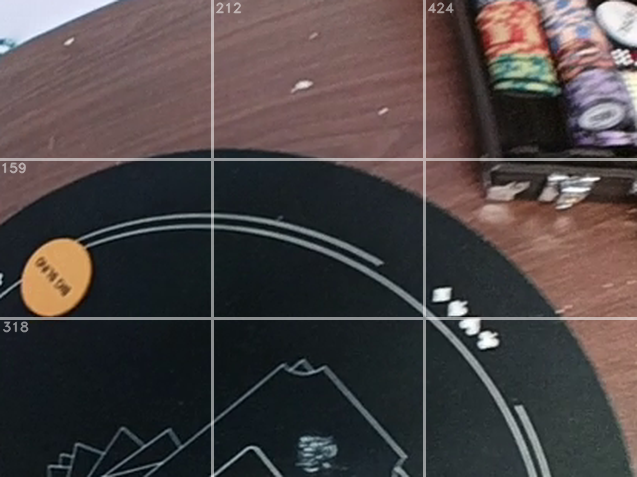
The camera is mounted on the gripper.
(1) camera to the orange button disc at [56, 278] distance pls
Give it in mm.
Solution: approx. 273 millimetres
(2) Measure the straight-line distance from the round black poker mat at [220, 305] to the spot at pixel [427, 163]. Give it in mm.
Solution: approx. 140 millimetres
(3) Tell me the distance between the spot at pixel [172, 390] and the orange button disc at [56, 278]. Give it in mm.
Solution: approx. 102 millimetres
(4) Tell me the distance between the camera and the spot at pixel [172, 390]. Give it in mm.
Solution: approx. 243 millimetres
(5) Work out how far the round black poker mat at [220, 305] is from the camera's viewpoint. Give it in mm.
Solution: approx. 260 millimetres
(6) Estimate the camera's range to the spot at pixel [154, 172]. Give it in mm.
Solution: approx. 302 millimetres
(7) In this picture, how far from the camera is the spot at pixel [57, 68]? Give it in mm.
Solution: approx. 364 millimetres
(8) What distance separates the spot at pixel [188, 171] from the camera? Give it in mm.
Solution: approx. 300 millimetres
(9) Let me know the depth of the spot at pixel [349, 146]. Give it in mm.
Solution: approx. 299 millimetres
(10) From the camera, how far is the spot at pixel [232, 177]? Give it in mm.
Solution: approx. 294 millimetres
